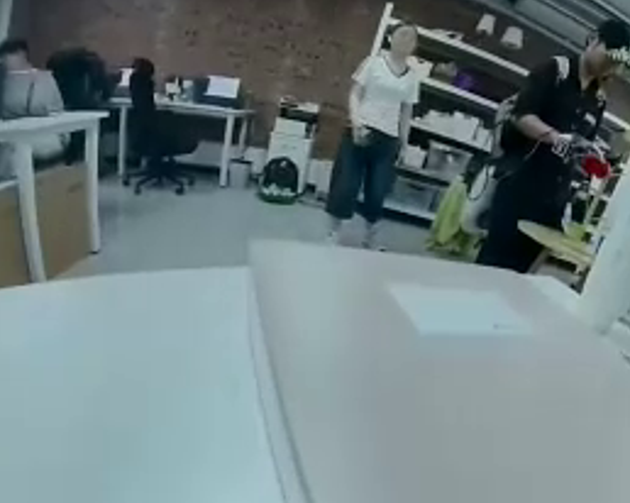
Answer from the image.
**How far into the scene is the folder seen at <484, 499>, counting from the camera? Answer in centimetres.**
About 14.6 cm.

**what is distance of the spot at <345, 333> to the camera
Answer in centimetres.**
About 29.8 cm.

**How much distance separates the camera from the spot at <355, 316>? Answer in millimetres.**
About 328 mm.

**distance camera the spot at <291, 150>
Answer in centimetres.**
About 401.7 cm.

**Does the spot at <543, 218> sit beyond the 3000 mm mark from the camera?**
No.

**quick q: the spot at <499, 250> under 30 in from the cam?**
No.

